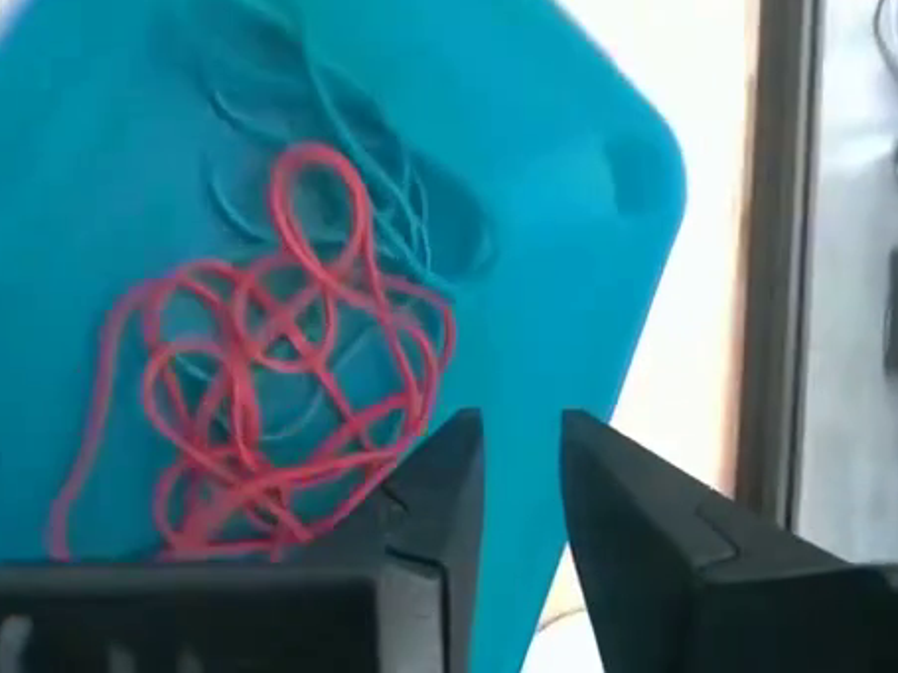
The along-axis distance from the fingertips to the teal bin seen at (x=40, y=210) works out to 0.03 m.
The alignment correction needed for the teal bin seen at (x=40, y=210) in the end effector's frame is 0.10 m left and 0.03 m up.
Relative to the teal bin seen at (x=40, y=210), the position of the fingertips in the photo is lower.
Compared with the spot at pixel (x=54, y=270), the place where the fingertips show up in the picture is lower.
